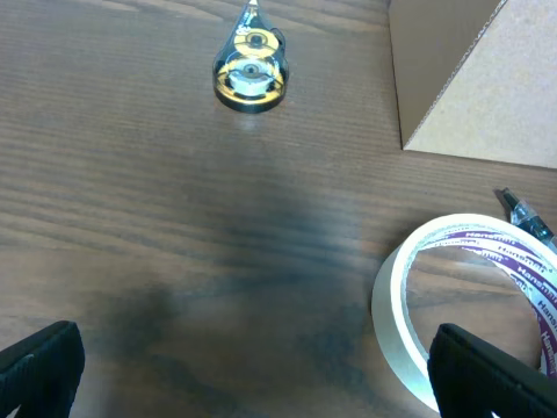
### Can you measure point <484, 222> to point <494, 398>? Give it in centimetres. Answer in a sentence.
The distance is about 12.9 cm.

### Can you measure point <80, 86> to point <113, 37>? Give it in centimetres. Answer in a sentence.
The distance is about 4.7 cm.

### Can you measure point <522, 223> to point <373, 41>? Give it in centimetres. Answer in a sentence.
The distance is about 15.6 cm.

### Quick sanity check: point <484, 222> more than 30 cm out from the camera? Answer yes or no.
No.

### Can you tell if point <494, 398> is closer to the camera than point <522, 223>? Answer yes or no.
Yes.

